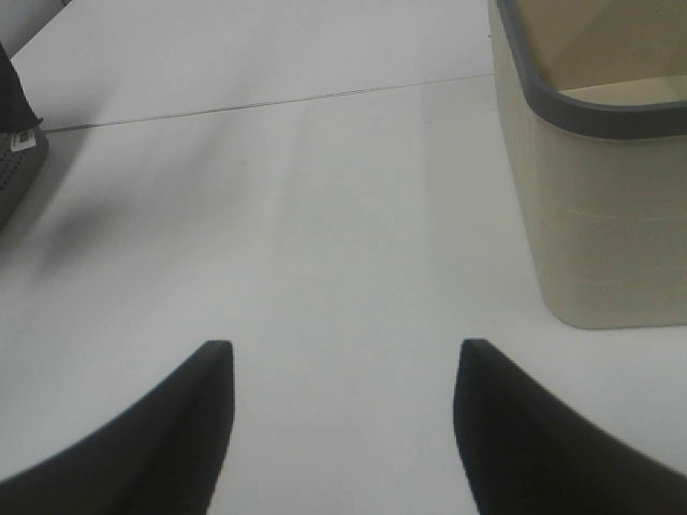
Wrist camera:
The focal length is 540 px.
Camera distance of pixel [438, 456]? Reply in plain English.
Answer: Close to 33.1cm.
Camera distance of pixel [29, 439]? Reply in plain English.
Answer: Close to 39.1cm.
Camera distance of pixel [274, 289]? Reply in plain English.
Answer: Close to 44.8cm.
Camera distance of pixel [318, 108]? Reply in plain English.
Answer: Close to 62.6cm.
